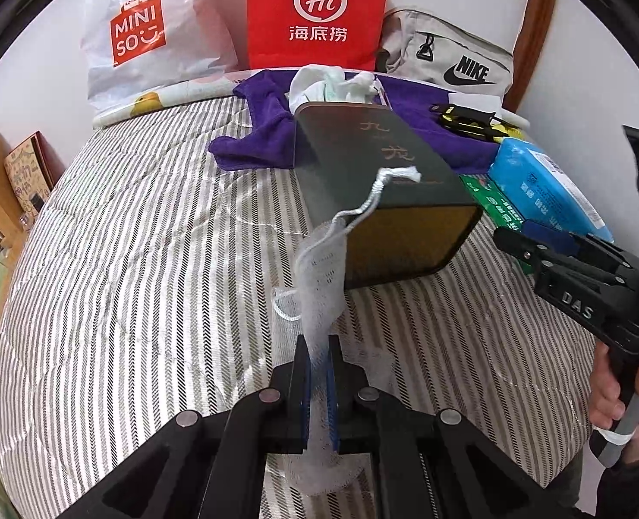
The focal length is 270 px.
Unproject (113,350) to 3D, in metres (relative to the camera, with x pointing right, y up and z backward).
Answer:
(-0.120, -0.050, -0.113)

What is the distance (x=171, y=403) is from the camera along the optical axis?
0.338 feet

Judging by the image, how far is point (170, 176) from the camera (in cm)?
20.3

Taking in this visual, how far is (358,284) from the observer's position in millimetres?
149

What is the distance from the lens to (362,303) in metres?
0.15

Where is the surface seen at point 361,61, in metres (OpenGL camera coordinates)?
(0.076, 0.358, -0.374)

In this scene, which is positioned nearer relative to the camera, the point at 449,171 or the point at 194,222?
the point at 449,171

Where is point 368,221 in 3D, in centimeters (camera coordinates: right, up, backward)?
(2.0, 1.6, -10.7)

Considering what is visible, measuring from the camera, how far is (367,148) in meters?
0.13

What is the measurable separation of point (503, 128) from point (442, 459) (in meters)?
0.33

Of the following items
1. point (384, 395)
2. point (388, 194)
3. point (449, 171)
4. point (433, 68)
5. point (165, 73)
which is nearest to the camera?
point (384, 395)

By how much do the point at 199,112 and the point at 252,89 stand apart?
10.4 cm

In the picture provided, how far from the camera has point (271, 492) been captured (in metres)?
0.08

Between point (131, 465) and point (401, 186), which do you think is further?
point (401, 186)

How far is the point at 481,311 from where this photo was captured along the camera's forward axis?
150mm

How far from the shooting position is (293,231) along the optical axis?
174mm

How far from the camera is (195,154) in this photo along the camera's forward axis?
0.23 m

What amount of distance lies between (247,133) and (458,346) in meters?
0.27

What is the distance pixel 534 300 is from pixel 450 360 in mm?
106

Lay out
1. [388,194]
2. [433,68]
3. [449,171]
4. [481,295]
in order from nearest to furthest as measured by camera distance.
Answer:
[388,194], [449,171], [481,295], [433,68]

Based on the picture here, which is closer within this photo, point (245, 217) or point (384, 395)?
point (384, 395)

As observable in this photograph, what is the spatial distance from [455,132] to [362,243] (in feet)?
0.89

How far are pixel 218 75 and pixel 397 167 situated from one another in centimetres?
33.8
